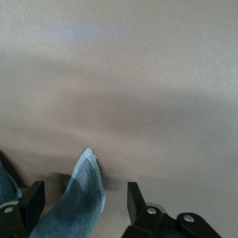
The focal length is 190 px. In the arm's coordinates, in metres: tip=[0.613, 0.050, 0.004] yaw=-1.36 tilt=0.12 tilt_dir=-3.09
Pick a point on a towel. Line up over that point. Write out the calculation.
Towel: at (87, 186)
Where the gripper would land: (87, 189)
Error right in the image ~ 0.000 m
Error up in the image ~ 0.006 m
Image right, in the arm's axes = (cos(yaw), sin(yaw)) = (cos(-1.36), sin(-1.36)) = (0.209, -0.978)
Image up, in the arm's axes = (-sin(yaw), cos(yaw)) = (0.978, 0.209)
Move = error right * image right + error up * image up = 0.000 * (0.209, -0.978) + 0.006 * (0.978, 0.209) = (0.006, 0.001) m
New position = tip + move = (0.613, 0.050) + (0.006, 0.001) = (0.619, 0.051) m
Length of the move = sqrt(0.006**2 + 0.001**2) = 0.006 m
Lined up before the move (within 0.02 m)? 0.006 < 0.02, so yes
